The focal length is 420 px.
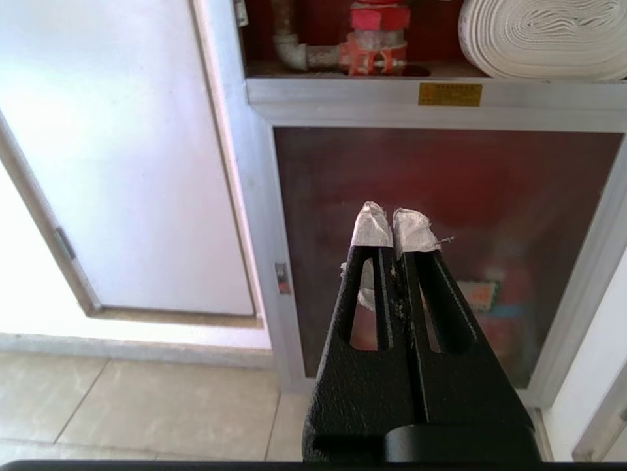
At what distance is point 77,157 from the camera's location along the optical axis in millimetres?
1069

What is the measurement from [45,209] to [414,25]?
1.059 meters

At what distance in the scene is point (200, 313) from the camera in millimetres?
1359

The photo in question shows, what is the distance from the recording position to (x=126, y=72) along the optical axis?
91.8 cm

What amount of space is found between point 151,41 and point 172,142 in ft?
0.720

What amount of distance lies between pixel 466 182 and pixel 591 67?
246mm

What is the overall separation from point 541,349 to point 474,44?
68.4cm

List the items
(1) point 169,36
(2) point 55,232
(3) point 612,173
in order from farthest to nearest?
1. (2) point 55,232
2. (1) point 169,36
3. (3) point 612,173

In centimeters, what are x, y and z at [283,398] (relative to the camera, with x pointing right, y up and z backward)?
(-9.5, -51.2, -132.9)

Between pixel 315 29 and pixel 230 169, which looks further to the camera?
pixel 230 169

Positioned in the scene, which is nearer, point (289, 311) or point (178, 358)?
point (289, 311)

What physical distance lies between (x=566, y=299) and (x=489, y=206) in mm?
290

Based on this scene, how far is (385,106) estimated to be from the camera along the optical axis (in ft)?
2.113

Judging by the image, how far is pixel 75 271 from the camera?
52.03 inches

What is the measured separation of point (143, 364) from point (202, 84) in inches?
39.32

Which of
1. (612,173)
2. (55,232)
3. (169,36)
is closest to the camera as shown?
(612,173)

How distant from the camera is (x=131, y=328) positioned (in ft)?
4.614

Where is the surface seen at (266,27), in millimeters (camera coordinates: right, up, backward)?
(-77, 337, -688)

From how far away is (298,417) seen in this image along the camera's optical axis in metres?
1.271

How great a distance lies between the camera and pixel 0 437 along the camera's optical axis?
130.3 cm

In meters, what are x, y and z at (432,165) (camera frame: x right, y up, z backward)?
(0.198, 0.116, -0.687)

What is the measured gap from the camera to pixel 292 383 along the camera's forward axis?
1.108 metres
